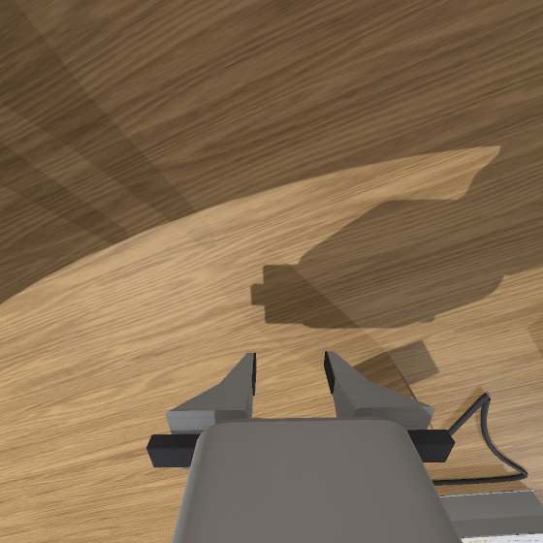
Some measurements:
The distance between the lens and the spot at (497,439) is 23.5 cm.
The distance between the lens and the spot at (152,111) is 11.7 cm.
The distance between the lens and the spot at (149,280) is 15.7 cm.
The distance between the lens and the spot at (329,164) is 12.7 cm.
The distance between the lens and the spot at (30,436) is 23.3 cm.
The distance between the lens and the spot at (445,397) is 20.8 cm.
